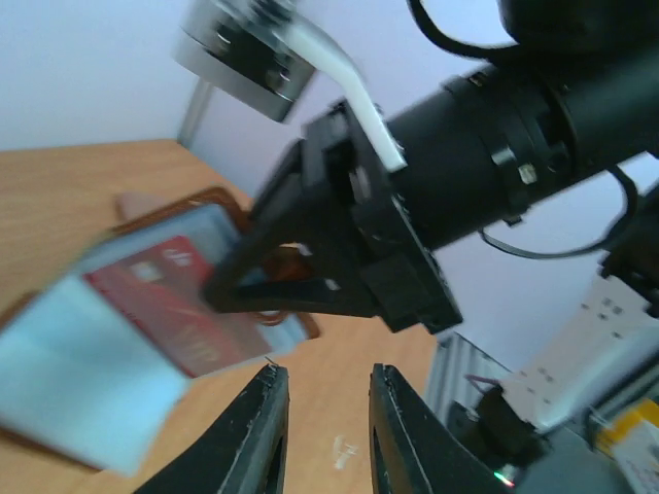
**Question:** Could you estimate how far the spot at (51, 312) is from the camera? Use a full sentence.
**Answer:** The spot at (51, 312) has a depth from the camera of 17.0 centimetres.

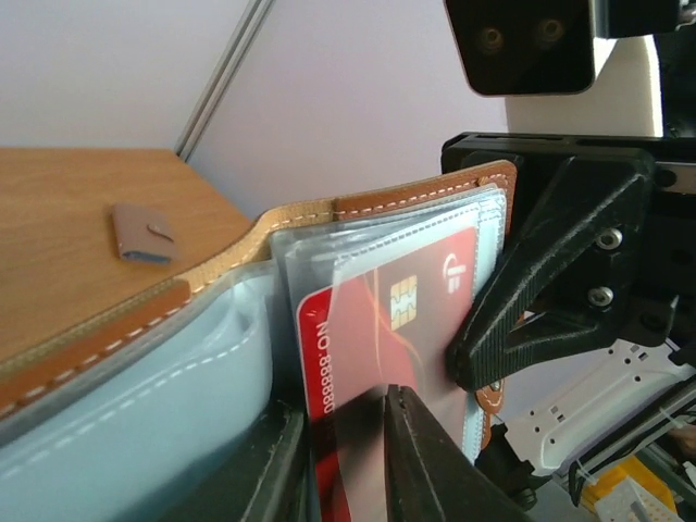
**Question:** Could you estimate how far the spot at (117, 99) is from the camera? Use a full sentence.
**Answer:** The spot at (117, 99) has a depth from the camera of 69.2 centimetres.

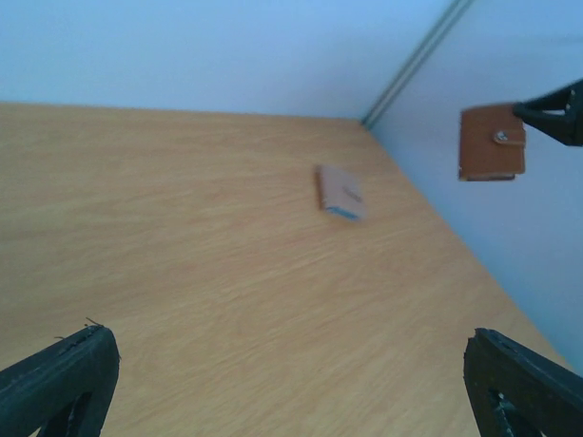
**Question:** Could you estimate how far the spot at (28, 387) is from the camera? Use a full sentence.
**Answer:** The spot at (28, 387) has a depth from the camera of 6.4 centimetres.

